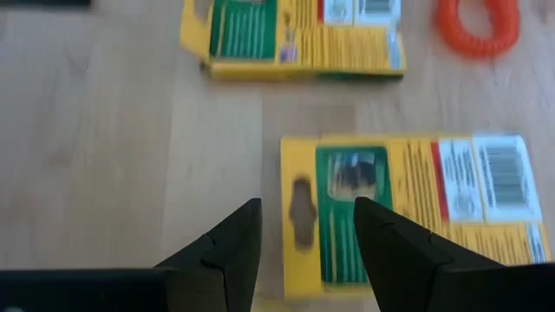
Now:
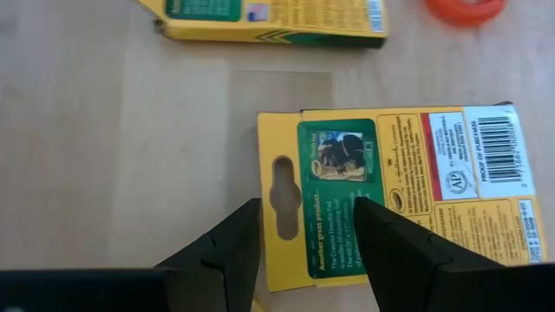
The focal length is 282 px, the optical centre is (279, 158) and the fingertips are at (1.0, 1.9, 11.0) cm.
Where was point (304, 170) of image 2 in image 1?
[321, 189]
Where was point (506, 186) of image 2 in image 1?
[512, 212]
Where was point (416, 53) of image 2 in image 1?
[433, 86]
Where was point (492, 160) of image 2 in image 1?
[500, 187]
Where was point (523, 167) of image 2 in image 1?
[530, 196]
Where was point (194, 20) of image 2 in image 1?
[234, 63]
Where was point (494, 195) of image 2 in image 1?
[501, 220]
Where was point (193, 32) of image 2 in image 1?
[232, 73]
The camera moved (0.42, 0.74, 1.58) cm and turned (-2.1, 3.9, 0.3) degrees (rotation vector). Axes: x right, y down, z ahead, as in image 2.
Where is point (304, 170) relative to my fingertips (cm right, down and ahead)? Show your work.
Match in image 1: (321, 189)
Lens distortion: small
With the camera's turn undone = (321, 189) rotated by (2.1, -3.9, -0.3) degrees = (302, 178)
Disparity in y = 178 - 170 = 8 px, too small to triangulate
Estimated depth ≈ 11.3 cm
Right of the camera = (x - centre x) × depth / focal length = (304 - 279) × 11.3 / 282 = 1.0 cm
Down from the camera = (y - centre y) × depth / focal length = (170 - 158) × 11.3 / 282 = 0.5 cm
From the fingertips = (right, down, depth) - fingertips = (1.0, 0.5, 11.3) - (1.0, 1.9, 11.0) = (0.0, -1.4, 0.3) cm
Would the fingertips close on that exact spot? maybe
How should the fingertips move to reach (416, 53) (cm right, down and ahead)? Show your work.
Match in image 1: (433, 86)
Lens distortion: small
With the camera's turn undone = (433, 86) rotated by (2.1, -3.9, -0.3) degrees = (410, 77)
Disparity in y = 77 - 53 = 24 px
Pixels from centre = 77 - 158 = -81 px
Depth = (focal length × move down - pixels from centre × move ahead) / disparity = (282 × 0.74 - (-81) × 1.58) / 24 = (208.68 - (-127.98)) / 24 = 336.66 / 24 = 14.0 cm
Right of the camera = (x - centre x) × depth / focal length = (416 - 279) × 14.0 / 282 = 6.8 cm
Down from the camera = (y - centre y) × depth / focal length = (53 - 158) × 14.0 / 282 = -5.2 cm
From the fingertips = (right, down, depth) - fingertips = (6.8, -5.2, 14.0) - (1.0, 1.9, 11.0) = (5.8, -7.1, 3.0) cm
Would the fingertips close on that exact spot? no
